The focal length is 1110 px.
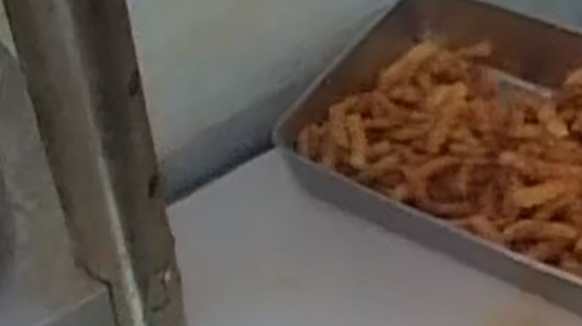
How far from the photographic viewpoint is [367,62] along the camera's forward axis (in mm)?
894

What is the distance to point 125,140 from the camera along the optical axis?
37.4cm

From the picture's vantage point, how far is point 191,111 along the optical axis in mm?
908

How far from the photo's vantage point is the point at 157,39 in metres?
0.85

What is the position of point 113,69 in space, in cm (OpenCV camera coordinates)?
(-5.6, -3.0, 35.0)

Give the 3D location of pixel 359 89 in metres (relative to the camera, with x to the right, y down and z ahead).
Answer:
(0.055, -0.059, 0.891)

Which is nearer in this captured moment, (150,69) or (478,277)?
(478,277)

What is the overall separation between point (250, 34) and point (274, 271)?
20.3cm

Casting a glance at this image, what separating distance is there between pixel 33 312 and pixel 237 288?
357 mm

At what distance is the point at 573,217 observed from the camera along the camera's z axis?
78.1 cm

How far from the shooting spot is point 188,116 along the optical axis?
2.984ft

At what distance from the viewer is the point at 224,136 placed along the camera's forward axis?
3.057ft

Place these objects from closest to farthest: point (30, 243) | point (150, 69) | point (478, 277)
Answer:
point (30, 243)
point (478, 277)
point (150, 69)

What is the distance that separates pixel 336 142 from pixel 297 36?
0.11 meters

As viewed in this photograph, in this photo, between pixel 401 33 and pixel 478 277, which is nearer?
pixel 478 277

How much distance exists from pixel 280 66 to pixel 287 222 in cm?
15.3

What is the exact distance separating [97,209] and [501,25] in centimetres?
58.5

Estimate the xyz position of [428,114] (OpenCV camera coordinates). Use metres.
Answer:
(0.105, -0.037, 0.851)

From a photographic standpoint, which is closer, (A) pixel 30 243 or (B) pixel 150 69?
(A) pixel 30 243

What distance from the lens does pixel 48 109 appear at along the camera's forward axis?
357 millimetres

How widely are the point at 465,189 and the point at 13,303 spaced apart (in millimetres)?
457

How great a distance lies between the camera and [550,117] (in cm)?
85.9

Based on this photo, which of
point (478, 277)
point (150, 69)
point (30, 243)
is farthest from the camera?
point (150, 69)
